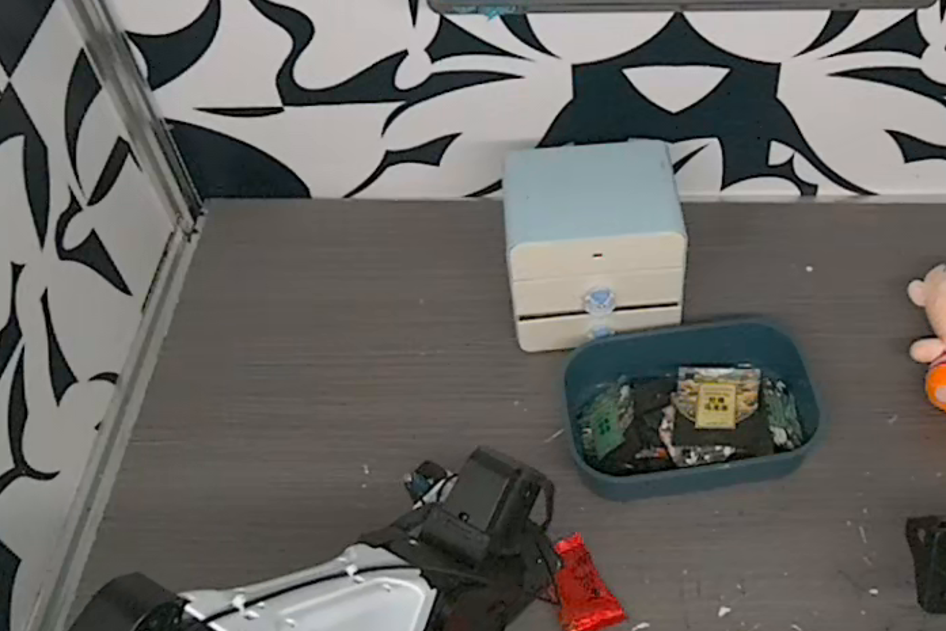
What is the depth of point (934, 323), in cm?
106.1
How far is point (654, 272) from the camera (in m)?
1.02
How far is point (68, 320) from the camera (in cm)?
101.2
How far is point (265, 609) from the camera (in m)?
0.53
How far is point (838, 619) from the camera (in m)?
0.91
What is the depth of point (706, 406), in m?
0.97
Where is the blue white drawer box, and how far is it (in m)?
(599, 238), 0.984 m
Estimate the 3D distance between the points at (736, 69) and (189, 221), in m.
0.68
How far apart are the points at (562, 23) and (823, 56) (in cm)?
28.4
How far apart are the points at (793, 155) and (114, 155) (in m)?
0.77
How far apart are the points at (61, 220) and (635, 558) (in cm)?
65.5
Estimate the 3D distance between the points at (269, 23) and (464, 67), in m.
0.21
